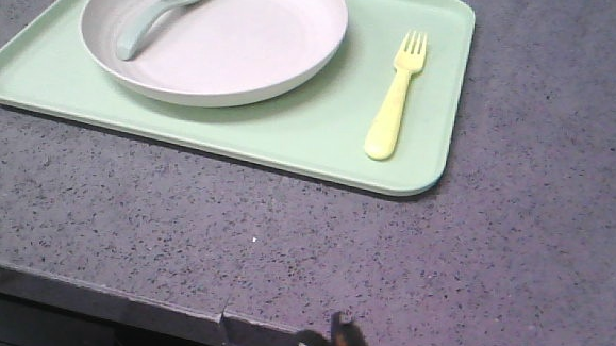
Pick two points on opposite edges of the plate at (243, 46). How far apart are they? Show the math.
Physical size ≈ 20.5 cm
Edges: (84, 44), (339, 44)
Size in pixels = 339 − 84 = 255 px
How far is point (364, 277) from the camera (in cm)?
32.9
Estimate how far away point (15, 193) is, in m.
0.363
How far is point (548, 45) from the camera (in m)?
0.489
